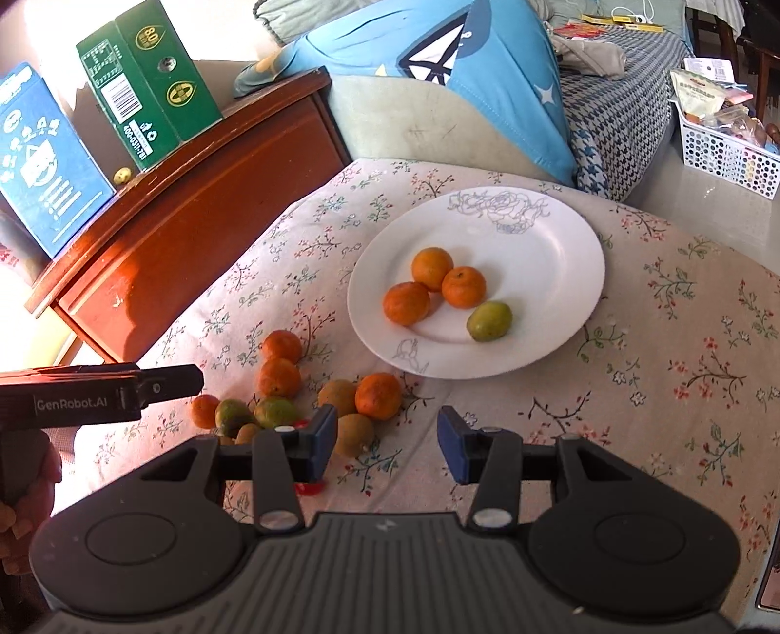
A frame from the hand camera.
* **the oval green fruit at [488, 322] or the white plate in front:** the oval green fruit
* **the oval green fruit at [488, 322]_width:** 0.031 metres
